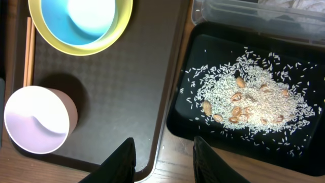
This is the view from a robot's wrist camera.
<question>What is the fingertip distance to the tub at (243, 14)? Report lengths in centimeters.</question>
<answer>27.0 centimeters, roughly.</answer>
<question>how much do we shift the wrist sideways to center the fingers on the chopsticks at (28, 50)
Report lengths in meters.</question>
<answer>Estimate: 0.255 meters to the left.</answer>
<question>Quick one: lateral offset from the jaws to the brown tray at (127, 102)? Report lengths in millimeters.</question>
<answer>65 millimeters to the left to line up with the brown tray at (127, 102).</answer>
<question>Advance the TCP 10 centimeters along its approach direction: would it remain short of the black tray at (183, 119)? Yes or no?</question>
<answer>yes</answer>
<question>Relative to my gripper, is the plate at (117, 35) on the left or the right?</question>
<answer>Left for the plate at (117, 35).</answer>
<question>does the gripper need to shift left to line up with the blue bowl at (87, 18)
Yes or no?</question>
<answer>yes</answer>
